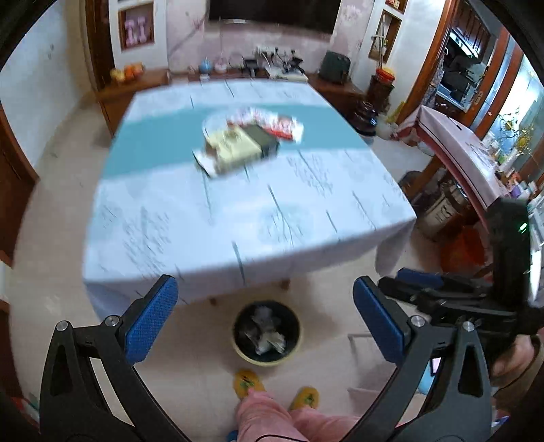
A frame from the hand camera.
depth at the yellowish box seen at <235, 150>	38 cm
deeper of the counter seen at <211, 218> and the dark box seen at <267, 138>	the dark box
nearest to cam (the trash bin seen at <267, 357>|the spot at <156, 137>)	the spot at <156, 137>
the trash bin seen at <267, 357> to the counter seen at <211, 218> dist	62 cm
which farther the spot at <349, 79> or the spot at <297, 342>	the spot at <349, 79>
